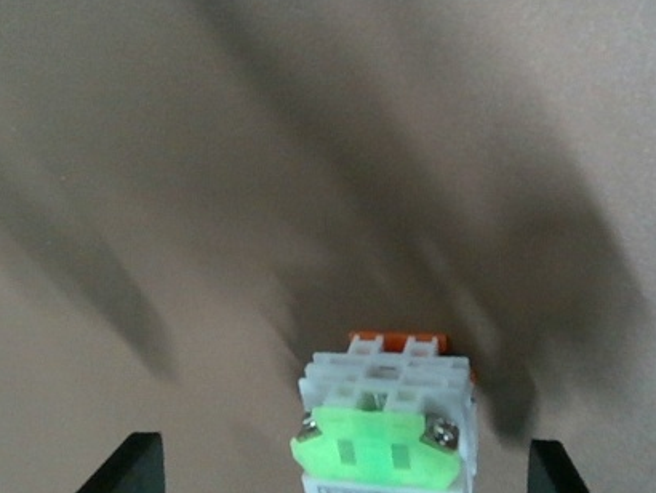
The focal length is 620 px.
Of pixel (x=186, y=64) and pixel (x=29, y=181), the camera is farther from pixel (x=29, y=181).
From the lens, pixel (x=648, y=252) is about 4.8 inches away.
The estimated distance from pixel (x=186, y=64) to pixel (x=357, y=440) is 3.5 inches.
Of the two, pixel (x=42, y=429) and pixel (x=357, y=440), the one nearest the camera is pixel (x=357, y=440).
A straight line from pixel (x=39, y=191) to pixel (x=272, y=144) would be 2.6 inches long.
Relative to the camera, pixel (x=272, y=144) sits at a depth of 5.5 inches.
